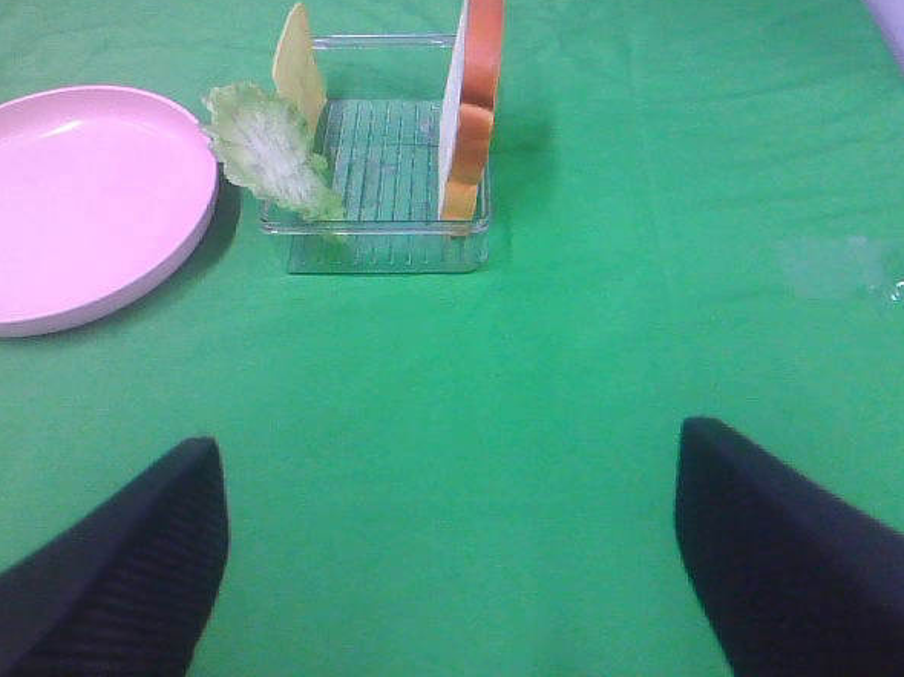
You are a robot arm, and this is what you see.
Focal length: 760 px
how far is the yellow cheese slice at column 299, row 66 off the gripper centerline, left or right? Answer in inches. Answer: Looks like 3.4 inches to the left.
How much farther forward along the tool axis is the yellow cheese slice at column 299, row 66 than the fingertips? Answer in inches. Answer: The yellow cheese slice at column 299, row 66 is 17.0 inches ahead.
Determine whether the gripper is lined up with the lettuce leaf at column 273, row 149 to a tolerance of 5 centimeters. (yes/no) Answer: no
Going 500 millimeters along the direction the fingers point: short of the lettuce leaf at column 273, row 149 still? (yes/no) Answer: no
